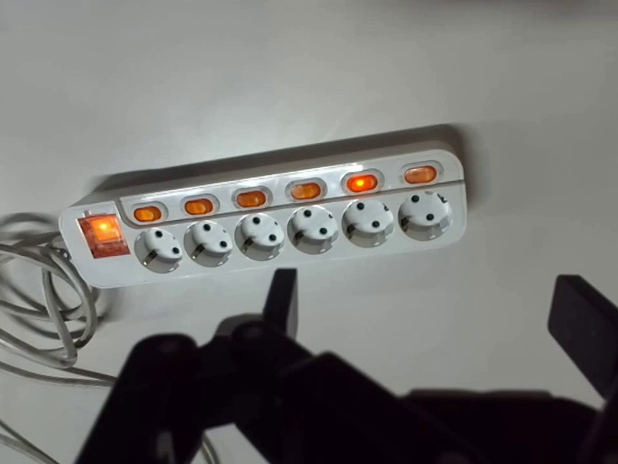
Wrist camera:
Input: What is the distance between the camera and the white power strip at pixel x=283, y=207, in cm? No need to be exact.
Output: Approx. 35 centimetres.
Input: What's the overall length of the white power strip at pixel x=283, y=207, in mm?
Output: Approx. 310 millimetres.
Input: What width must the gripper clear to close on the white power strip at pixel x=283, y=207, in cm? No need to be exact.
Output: Approx. 8 centimetres.
